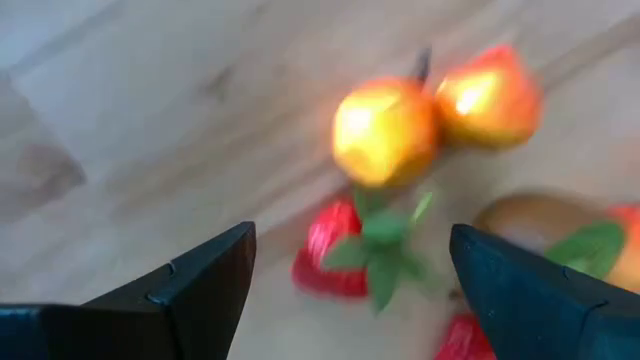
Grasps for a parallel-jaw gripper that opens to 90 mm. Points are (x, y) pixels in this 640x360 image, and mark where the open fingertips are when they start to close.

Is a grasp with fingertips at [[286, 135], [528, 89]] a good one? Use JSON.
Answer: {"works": true}

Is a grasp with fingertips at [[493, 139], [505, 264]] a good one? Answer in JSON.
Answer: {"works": false, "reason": "finger_hits_object"}

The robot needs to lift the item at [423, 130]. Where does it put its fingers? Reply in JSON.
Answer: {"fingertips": [[404, 46], [430, 195]]}

